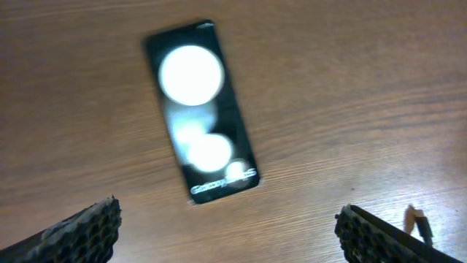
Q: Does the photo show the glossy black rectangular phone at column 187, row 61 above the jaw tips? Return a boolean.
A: true
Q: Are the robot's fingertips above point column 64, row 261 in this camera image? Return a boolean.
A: true
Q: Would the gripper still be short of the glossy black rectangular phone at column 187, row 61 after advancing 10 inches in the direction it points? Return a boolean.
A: false
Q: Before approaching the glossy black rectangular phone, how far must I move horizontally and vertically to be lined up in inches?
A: 1.7 inches to the left and 1.3 inches up
